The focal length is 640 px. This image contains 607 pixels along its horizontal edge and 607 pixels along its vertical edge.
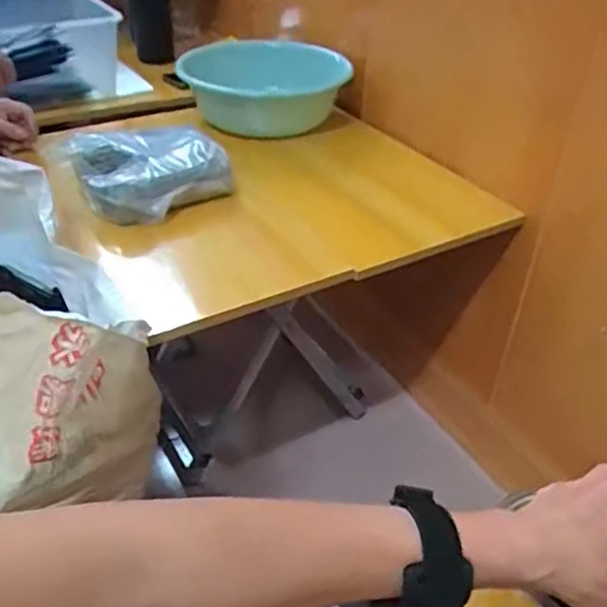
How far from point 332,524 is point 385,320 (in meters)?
0.842

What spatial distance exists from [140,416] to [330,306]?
0.471 meters

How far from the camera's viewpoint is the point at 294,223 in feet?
3.273

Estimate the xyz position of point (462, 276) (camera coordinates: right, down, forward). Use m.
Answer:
(0.269, -0.045, 1.079)

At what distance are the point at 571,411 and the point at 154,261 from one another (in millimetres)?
644

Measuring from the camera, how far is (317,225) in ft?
3.283

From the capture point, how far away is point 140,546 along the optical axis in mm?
272

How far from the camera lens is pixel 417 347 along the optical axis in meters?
1.204

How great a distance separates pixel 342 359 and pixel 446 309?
0.691 ft

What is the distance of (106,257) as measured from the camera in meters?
0.880

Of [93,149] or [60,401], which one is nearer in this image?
[60,401]

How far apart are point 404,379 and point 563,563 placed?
36.82 inches

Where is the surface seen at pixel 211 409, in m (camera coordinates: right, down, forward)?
(-0.166, 0.192, 1.158)

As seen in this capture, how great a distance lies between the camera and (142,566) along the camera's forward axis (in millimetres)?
270

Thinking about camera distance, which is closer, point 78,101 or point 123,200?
point 123,200

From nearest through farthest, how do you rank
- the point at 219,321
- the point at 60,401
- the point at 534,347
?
the point at 60,401 < the point at 219,321 < the point at 534,347

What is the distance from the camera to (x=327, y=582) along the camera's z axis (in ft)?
0.984

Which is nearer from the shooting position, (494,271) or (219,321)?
(219,321)

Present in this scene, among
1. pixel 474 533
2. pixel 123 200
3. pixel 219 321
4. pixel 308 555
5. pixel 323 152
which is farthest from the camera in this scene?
pixel 323 152

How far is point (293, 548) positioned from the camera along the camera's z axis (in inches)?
11.53

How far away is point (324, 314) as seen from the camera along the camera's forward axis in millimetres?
1082

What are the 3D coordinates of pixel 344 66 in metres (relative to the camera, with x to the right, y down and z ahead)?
(0.079, -0.454, 1.223)

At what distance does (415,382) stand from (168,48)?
5.319ft
